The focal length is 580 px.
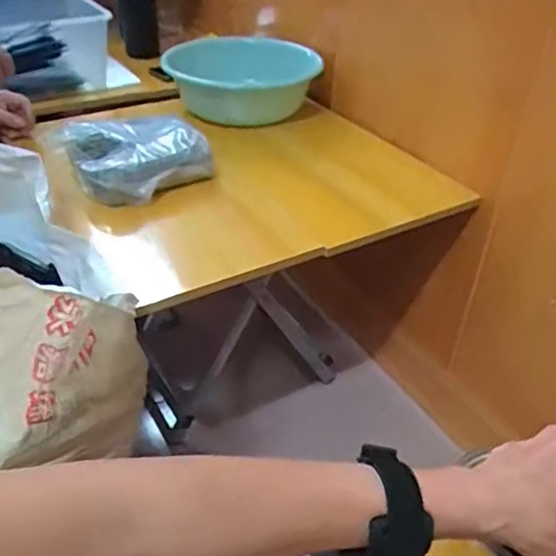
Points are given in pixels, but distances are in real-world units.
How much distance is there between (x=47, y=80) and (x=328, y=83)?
1.966 feet

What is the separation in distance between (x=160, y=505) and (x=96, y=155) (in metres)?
0.753

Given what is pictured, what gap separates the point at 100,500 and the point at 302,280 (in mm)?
814

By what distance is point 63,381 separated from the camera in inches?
20.79

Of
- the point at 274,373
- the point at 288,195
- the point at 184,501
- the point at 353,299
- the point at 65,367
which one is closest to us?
the point at 184,501

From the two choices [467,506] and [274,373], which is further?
[274,373]

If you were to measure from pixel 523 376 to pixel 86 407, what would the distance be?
0.691 metres

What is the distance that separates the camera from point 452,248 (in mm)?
1045

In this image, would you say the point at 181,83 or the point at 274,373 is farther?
the point at 274,373

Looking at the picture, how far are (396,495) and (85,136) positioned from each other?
2.547 ft

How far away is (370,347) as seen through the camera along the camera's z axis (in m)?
1.257

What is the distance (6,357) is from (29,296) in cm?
6.3

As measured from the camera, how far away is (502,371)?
98.3 centimetres

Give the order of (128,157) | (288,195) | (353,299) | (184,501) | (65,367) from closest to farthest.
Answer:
(184,501) < (65,367) < (128,157) < (288,195) < (353,299)

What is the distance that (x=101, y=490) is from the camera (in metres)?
0.269

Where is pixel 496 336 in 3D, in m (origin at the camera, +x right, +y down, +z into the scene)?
(0.367, 0.098, 0.981)

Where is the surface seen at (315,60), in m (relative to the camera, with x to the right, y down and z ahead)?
(0.079, -0.454, 1.223)

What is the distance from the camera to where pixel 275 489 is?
11.65 inches

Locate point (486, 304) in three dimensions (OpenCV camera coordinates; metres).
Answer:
(0.352, 0.045, 0.985)

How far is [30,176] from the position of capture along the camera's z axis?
0.799 meters

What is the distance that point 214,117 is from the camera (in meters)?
1.095

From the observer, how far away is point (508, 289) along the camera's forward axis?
93.9 cm
